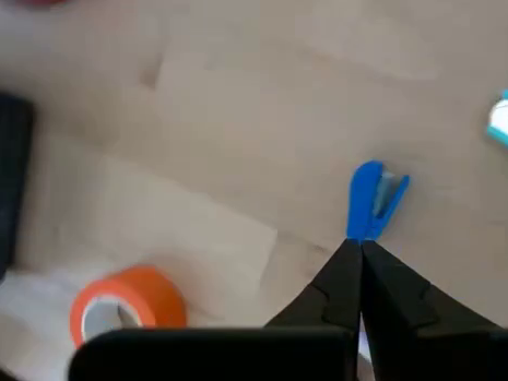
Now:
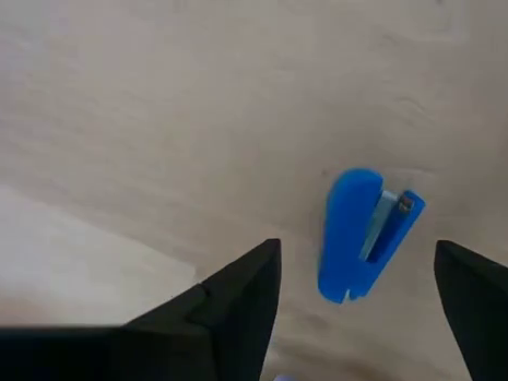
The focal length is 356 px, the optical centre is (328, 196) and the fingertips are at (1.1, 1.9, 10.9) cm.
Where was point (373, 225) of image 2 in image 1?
[377, 195]
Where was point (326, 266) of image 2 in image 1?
[351, 223]
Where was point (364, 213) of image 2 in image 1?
[372, 185]
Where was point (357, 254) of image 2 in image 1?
[369, 214]
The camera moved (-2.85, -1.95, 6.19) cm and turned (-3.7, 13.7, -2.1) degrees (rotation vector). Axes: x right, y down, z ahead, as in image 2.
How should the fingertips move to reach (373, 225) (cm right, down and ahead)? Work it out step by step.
Same point in image 1: (377, 195)
Lens distortion: small
Corrected for the turn = (377, 195) rotated by (3.7, -13.7, 2.1) degrees = (292, 172)
Parallax in x = 292 - 373 = -81 px
Pixels from centre = 292 - 328 = -36 px
Depth = (focal length * move right - pixels from centre * move ahead) / parallax = (356 * (-2.85) - (-36) * 6.19) / (-81) = (-1014.6 - (-222.84)) / (-81) = -791.76 / (-81) = 9.8 cm
Right of the camera = (x - centre x) * depth / focal length = (373 - 328) * 9.8 / 356 = 1.2 cm
Down from the camera = (y - centre y) * depth / focal length = (225 - 196) * 9.8 / 356 = 0.8 cm
Offset = (right, down, depth) - fingertips = (1.2, 0.8, 9.8) - (1.1, 1.9, 10.9) = (0.1, -1.1, -1.1) cm
Between the fingers? maybe
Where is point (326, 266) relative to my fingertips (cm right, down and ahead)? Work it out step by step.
Same point in image 1: (351, 223)
Lens distortion: small
Corrected for the turn = (351, 223) rotated by (3.7, -13.7, 2.1) degrees = (265, 199)
Parallax in y = 199 - 266 = -67 px
Pixels from centre = 199 - 196 = 3 px
Depth = (focal length * move down - pixels from centre * move ahead) / parallax = (356 * (-1.95) - 3 * 6.19) / (-67) = (-694.2 - 18.57) / (-67) = -712.77 / (-67) = 10.6 cm
Right of the camera = (x - centre x) * depth / focal length = (326 - 328) * 10.6 / 356 = -0.1 cm
Down from the camera = (y - centre y) * depth / focal length = (266 - 196) * 10.6 / 356 = 2.1 cm
Offset = (right, down, depth) - fingertips = (-0.1, 2.1, 10.6) - (1.1, 1.9, 10.9) = (-1.2, 0.2, -0.3) cm
Between the fingers? yes
